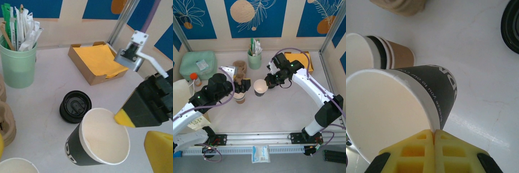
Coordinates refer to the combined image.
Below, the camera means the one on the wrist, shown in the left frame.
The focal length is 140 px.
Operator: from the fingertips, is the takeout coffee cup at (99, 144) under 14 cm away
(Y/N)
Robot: N
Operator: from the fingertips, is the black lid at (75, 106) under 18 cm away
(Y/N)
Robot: N
